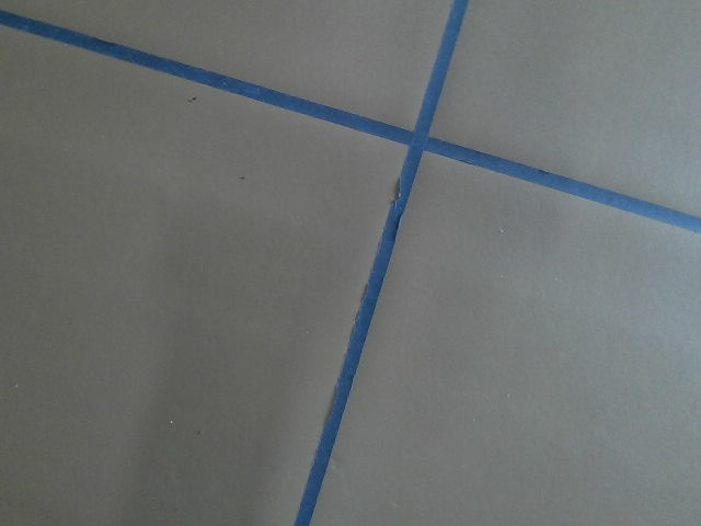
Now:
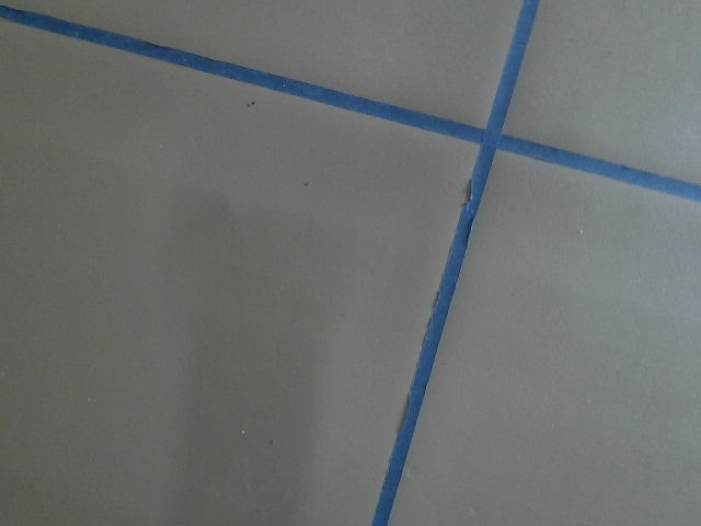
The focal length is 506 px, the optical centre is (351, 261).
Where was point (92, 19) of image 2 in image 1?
[41, 14]
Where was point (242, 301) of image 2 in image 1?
[174, 290]
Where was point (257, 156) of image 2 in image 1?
[195, 149]
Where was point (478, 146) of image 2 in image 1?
[406, 147]
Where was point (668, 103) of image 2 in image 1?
[582, 114]
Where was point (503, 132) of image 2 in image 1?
[430, 134]
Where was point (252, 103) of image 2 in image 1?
[192, 99]
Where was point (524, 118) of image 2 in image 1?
[449, 123]
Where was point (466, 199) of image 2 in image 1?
[394, 197]
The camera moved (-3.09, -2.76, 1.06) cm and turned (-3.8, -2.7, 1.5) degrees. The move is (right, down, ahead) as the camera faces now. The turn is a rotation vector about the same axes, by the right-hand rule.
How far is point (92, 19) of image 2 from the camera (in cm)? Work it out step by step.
Match in image 1: (41, 14)
Lens distortion: small
With the camera's turn undone = (41, 14) rotated by (3.8, 2.7, -1.5) degrees = (56, -13)
Disparity in x = 56 - 92 = -36 px
Pixels from centre = 56 - 351 = -295 px
Depth = (focal length × move right - pixels from centre × move ahead) / disparity = (506 × (-3.09) - (-295) × 1.06) / (-36) = (-1563.54 - (-312.7)) / (-36) = -1250.84 / (-36) = 34.7 cm
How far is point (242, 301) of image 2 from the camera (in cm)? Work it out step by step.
Match in image 1: (174, 290)
Lens distortion: small
With the camera's turn undone = (174, 290) rotated by (3.8, 2.7, -1.5) degrees = (201, 260)
Disparity in x = 201 - 242 = -41 px
Pixels from centre = 201 - 351 = -150 px
Depth = (focal length × move right - pixels from centre × move ahead) / disparity = (506 × (-3.09) - (-150) × 1.06) / (-41) = (-1563.54 - (-159)) / (-41) = -1404.54 / (-41) = 34.3 cm
